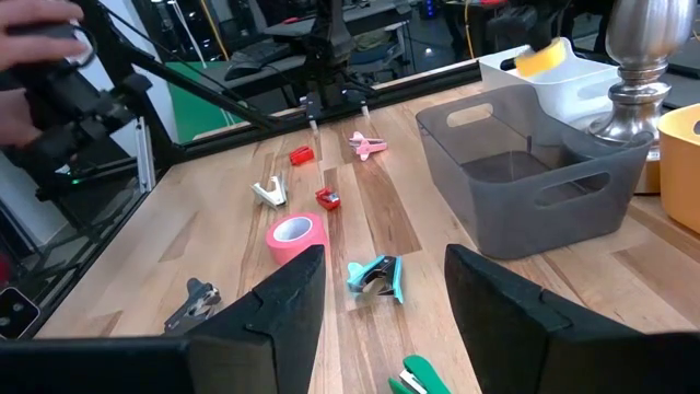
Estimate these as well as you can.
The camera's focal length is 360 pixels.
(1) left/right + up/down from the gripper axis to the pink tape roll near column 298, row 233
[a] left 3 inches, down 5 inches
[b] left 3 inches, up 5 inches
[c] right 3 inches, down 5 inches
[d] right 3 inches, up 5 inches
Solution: [a]
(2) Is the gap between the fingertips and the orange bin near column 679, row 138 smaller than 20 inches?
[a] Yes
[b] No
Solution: [a]
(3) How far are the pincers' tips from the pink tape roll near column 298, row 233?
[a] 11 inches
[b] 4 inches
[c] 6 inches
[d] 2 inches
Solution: [a]
